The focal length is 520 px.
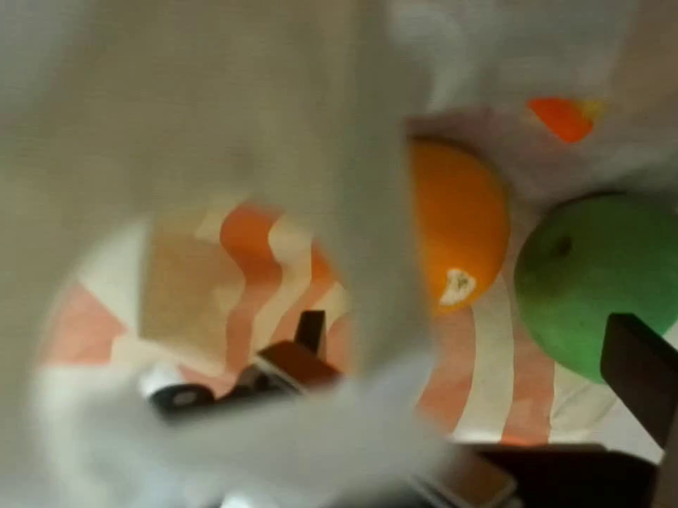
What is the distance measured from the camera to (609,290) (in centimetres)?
18.8

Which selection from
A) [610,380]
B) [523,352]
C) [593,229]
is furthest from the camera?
[523,352]

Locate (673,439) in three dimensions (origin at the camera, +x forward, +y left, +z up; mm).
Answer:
(87, -58, -32)

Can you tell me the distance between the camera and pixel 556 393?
0.28 meters

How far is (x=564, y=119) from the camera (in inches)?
7.53

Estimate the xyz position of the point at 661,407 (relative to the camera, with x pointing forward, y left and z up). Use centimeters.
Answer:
(12.7, -8.2, -3.9)

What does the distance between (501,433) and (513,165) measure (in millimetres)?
171

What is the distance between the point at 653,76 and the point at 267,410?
171 mm

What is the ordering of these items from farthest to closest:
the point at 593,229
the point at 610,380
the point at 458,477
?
the point at 593,229 → the point at 610,380 → the point at 458,477

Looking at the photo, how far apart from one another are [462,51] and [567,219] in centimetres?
8.2

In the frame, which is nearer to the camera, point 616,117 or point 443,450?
point 443,450

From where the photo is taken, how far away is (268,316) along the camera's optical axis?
241mm

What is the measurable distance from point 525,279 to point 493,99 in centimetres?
7.6

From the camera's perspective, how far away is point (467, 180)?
197 millimetres

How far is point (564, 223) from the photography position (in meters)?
0.21

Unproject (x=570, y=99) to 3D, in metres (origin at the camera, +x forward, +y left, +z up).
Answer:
(0.185, -0.085, 0.057)

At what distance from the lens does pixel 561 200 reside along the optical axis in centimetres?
22.0

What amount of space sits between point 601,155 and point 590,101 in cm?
3.0

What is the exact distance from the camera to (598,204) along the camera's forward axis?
0.20 meters

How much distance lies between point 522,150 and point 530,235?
0.04 meters

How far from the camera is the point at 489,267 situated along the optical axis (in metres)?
0.21

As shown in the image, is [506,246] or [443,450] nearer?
[443,450]

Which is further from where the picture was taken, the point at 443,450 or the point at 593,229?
the point at 593,229
